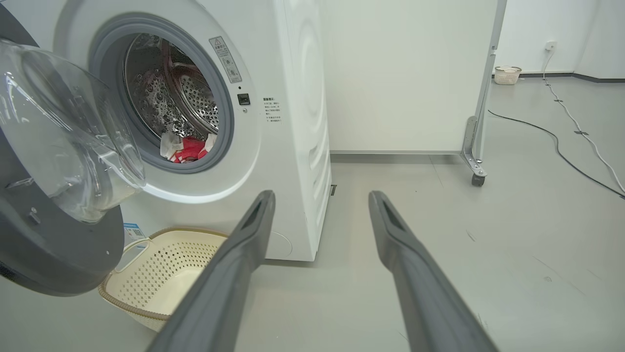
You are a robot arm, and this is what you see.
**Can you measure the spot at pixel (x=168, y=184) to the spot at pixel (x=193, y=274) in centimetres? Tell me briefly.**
About 25.0 cm.

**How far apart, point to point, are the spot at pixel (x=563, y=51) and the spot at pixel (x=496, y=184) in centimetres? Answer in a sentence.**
It's about 228.3 cm.

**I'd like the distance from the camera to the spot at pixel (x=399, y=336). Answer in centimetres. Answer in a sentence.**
The spot at pixel (x=399, y=336) sits about 46.5 cm away.

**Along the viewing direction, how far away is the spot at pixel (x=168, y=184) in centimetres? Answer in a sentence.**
I'd estimate 57.3 cm.

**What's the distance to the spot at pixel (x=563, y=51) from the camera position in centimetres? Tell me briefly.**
About 204.4 cm.

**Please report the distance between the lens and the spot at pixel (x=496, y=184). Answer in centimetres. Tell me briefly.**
Somewhere near 87.8 cm.

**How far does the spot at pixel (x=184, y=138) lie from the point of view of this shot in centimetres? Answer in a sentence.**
The depth is 60.3 cm.

